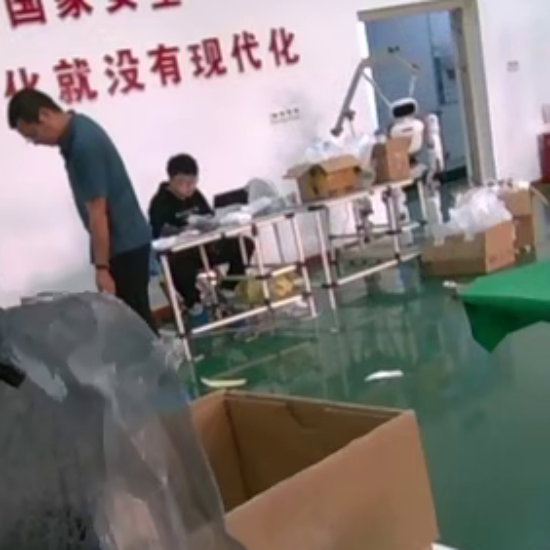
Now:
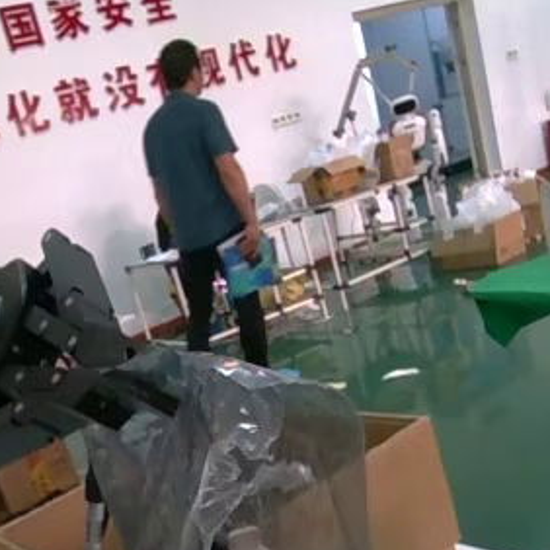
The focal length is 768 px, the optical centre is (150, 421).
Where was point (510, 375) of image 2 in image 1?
[491, 383]
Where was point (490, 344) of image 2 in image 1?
[475, 350]
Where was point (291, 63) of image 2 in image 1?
[293, 58]
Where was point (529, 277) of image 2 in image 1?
[519, 283]
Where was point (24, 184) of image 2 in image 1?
[17, 162]
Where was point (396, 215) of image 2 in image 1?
[389, 217]
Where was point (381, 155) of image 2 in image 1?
[377, 156]
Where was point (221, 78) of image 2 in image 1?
[222, 69]
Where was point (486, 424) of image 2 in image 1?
[466, 430]
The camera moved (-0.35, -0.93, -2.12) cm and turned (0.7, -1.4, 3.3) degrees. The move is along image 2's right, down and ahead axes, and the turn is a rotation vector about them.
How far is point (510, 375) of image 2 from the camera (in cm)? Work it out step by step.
In image 1: (491, 383)
Lens distortion: small
Corrected for the turn = (491, 383) rotated by (-0.7, 1.4, -3.3) degrees = (511, 372)
Parallax in y = 372 − 375 = -3 px, too small to triangulate
Estimated depth ≈ 306.0 cm
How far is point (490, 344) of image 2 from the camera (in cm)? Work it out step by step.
In image 1: (475, 350)
Lens distortion: small
Corrected for the turn = (475, 350) rotated by (-0.7, 1.4, -3.3) degrees = (493, 339)
Parallax in y = 339 − 344 = -5 px, too small to triangulate
Estimated depth ≈ 348.2 cm
